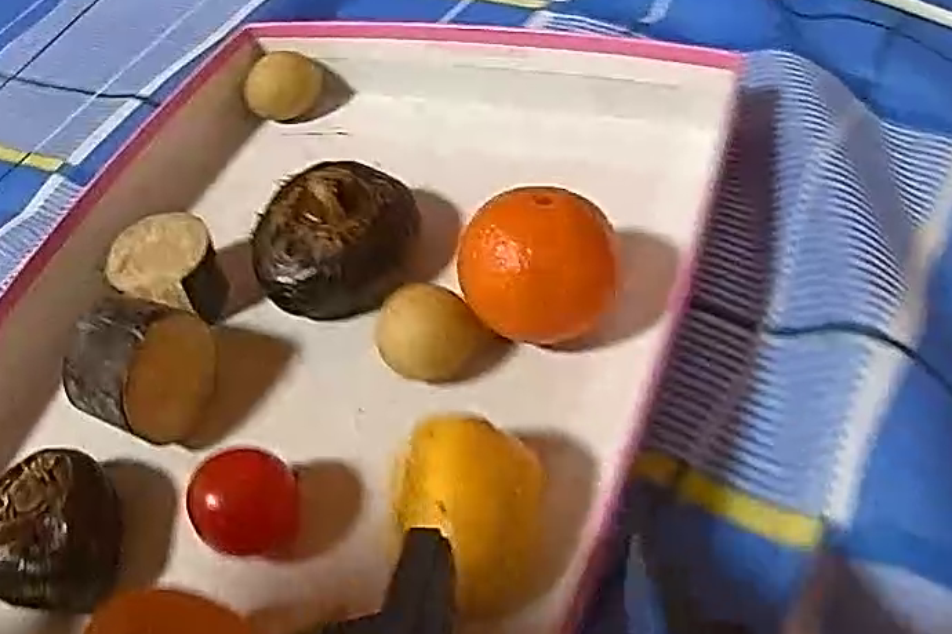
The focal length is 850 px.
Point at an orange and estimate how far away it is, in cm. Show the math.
Pixel: (538, 251)
Endpoints: (457, 266), (617, 266)
Size in pixels = 617 - 457 = 160 px
Physical size ≈ 3.8 cm
Depth = focal length × physical size / size in pixels = 850 × 3.8 / 160 = 20.2 cm
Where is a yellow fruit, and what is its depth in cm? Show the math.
Pixel: (469, 481)
Endpoints: (458, 414), (483, 617)
Size in pixels = √((483 - 458)² + (617 - 414)²) = 205 px
Physical size ≈ 4.2 cm
Depth = focal length × physical size / size in pixels = 850 × 4.2 / 205 = 17.4 cm
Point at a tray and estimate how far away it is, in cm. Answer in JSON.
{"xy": [469, 113], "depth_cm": 28.4}
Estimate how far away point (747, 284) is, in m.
0.223
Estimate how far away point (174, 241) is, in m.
0.231
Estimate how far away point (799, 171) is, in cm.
22.9
